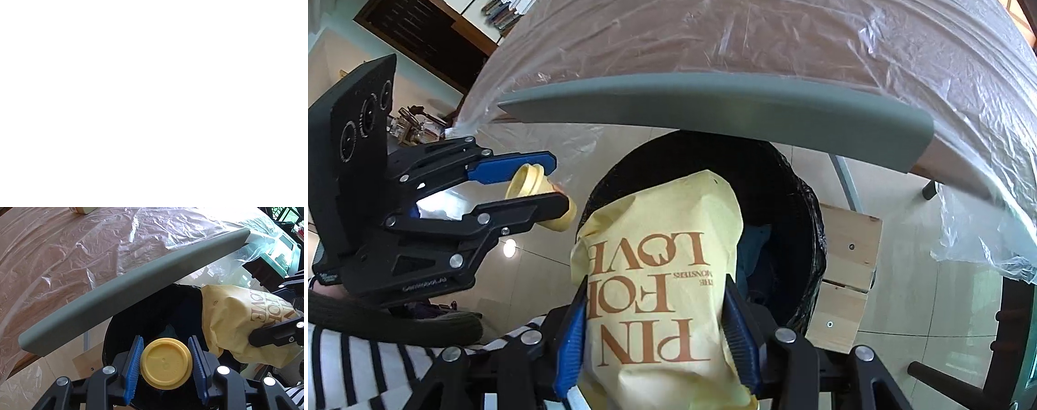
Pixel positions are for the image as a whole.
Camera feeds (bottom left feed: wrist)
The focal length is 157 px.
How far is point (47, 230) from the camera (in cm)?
16.1
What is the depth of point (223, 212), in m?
0.23
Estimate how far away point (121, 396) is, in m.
0.06
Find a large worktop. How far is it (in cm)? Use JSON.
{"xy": [70, 259], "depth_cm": 14.1}
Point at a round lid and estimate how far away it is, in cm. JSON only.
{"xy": [166, 363], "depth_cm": 9.2}
